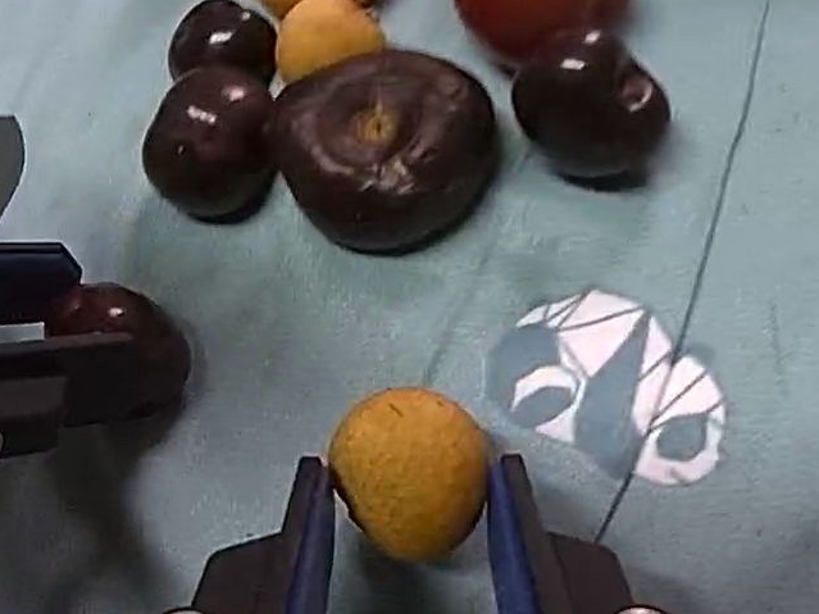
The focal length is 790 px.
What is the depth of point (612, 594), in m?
0.089
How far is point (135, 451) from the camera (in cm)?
16.0
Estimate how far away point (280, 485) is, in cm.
14.9
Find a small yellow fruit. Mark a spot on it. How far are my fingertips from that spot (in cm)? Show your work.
Where the fingertips would meet: pixel (422, 499), depth ~ 12.9 cm
Small yellow fruit: pixel (410, 472), depth ~ 11.5 cm
Ahead = object depth - fingertip depth = 11.5 - 12.9 = -1.4 cm
Right of the fingertips ~ -0.2 cm
Down from the fingertips ~ -0.8 cm
Straight-line distance = sqrt(ahead**2 + right**2 + down**2) = sqrt((-1.4)**2 + (-0.2)**2 + (-0.8)**2) = 1.6 cm
